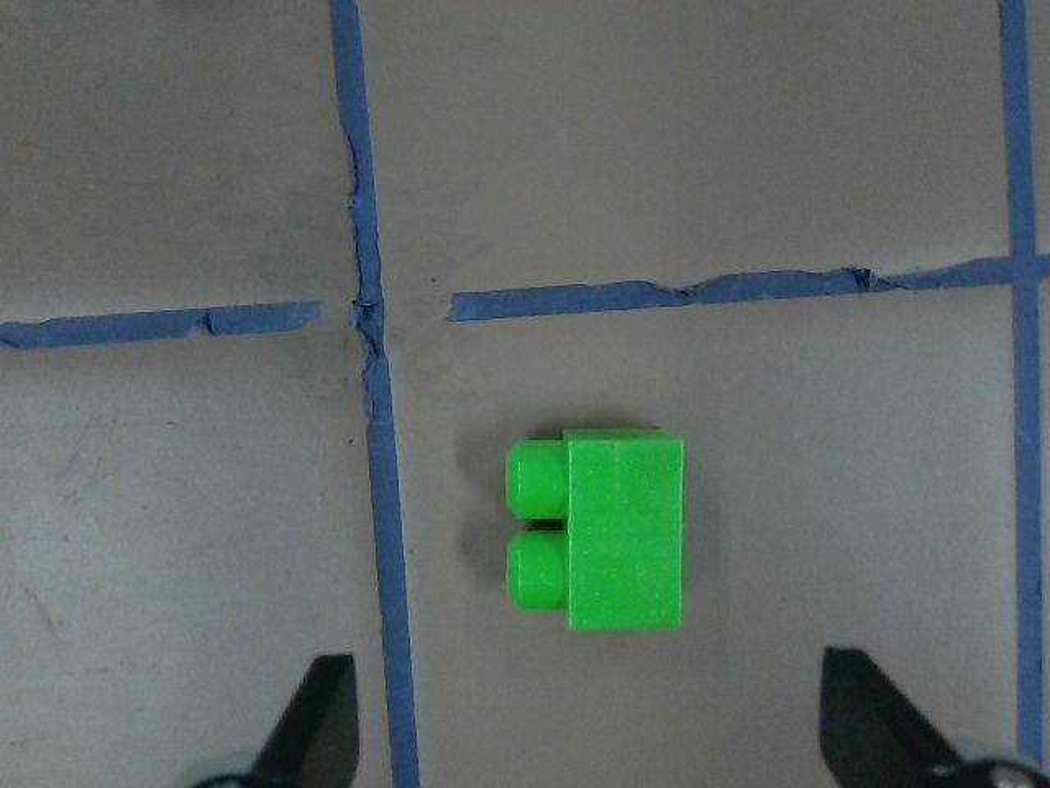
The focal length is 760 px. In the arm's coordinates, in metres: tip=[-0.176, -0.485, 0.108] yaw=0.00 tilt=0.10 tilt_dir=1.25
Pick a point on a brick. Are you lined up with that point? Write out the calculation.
Brick: at (599, 529)
Where the gripper would land: (557, 566)
Offset right in the image: about 0.014 m
Offset up in the image: about 0.013 m
Image right, in the arm's axes = (cos(yaw), sin(yaw)) = (cos(0.00), sin(0.00)) = (1.000, 0.000)
Image up, in the arm's axes = (-sin(yaw), cos(yaw)) = (0.000, 1.000)
Move = offset right * image right + offset up * image up = 0.014 * (1.000, 0.000) + 0.013 * (0.000, 1.000) = (0.014, 0.013) m
Goal = tip + move = (-0.176, -0.485) + (0.014, 0.013) = (-0.162, -0.472) m
Length of the move = sqrt(0.014^2 + 0.013^2) = 0.019 m
Lined up (within 0.02 m)? 0.019 < 0.02, so yes
